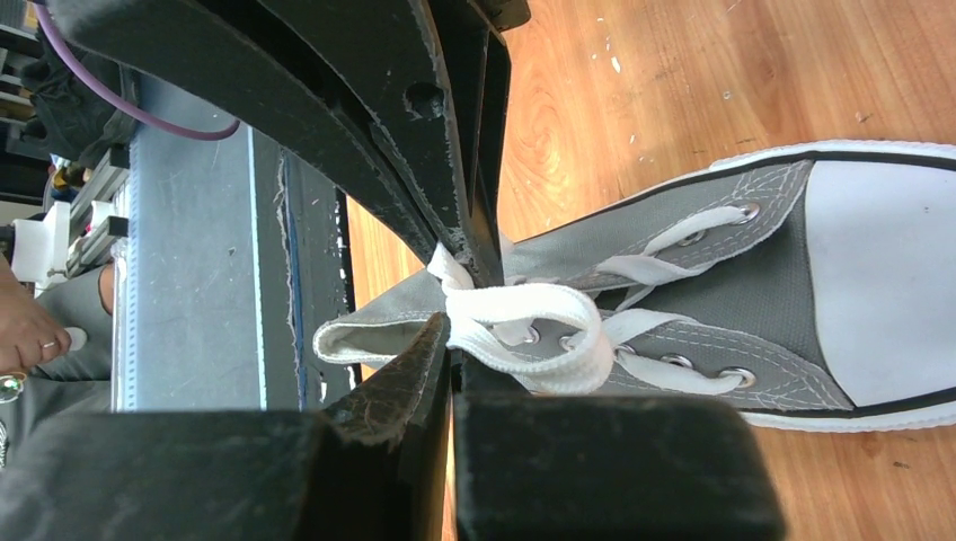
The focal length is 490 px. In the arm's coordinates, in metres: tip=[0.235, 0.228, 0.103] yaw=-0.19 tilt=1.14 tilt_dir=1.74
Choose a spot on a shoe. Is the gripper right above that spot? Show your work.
Shoe: pixel (748, 290)
Spot straight below the gripper: (586, 328)
Error right in the picture ≈ 0.074 m
Error up in the picture ≈ 0.009 m
Picture right, in the arm's axes = (cos(yaw), sin(yaw)) = (cos(-0.19), sin(-0.19)) = (0.982, -0.189)
Picture up, in the arm's axes = (-sin(yaw), cos(yaw)) = (0.189, 0.982)
Move = error right × picture right + error up × picture up = 0.074 × (0.982, -0.189) + 0.009 × (0.189, 0.982) = (0.074, -0.005) m
Target = tip + move = (0.235, 0.228) + (0.074, -0.005) = (0.309, 0.223) m
Distance to move = √(0.074² + (-0.005)²) = 0.074 m
Lined up (within 0.02 m)? 0.074 ≥ 0.02, so no
